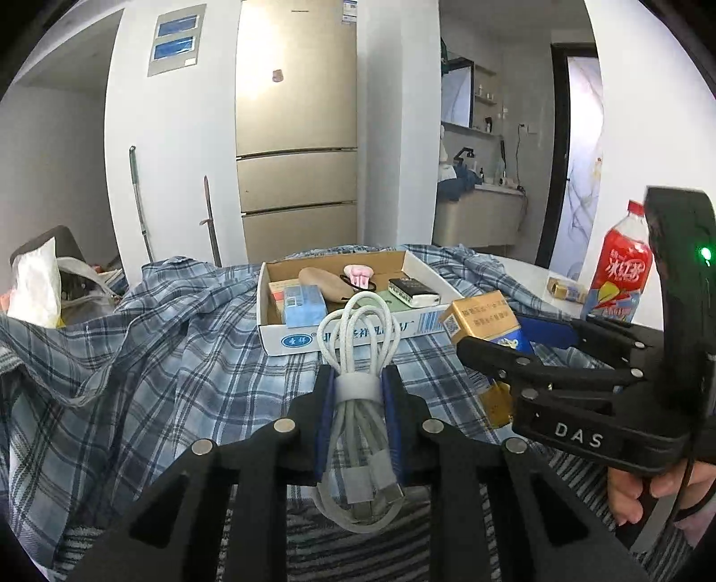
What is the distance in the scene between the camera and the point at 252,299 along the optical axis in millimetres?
395

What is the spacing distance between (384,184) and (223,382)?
1.475 m

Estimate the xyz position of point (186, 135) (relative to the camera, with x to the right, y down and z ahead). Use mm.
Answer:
(-996, -961, 1142)

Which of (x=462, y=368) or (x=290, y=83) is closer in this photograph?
(x=462, y=368)

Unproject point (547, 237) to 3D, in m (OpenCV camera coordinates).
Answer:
(1.453, -0.498, 1.704)

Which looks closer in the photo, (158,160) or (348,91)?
(348,91)

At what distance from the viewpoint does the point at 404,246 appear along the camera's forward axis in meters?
0.504

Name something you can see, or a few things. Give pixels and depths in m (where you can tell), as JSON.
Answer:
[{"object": "tan pouch", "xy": [326, 282]}, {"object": "pink hair tie", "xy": [358, 274]}, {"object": "dark pack", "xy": [415, 291], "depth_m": 0.367}, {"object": "cardboard box", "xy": [287, 343], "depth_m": 0.276}, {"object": "blue tissue pack", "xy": [304, 305], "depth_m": 0.269}, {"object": "coiled white USB cable", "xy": [358, 339]}]

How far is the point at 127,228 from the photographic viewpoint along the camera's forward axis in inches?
48.29

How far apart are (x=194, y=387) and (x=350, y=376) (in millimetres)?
184

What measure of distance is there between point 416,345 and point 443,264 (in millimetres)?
220

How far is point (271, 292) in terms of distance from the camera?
0.361m

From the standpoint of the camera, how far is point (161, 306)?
1.034ft

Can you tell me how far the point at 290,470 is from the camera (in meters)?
0.062

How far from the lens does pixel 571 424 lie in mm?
72

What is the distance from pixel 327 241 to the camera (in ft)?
4.132

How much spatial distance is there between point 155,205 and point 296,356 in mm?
1647

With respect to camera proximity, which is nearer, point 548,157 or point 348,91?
point 348,91
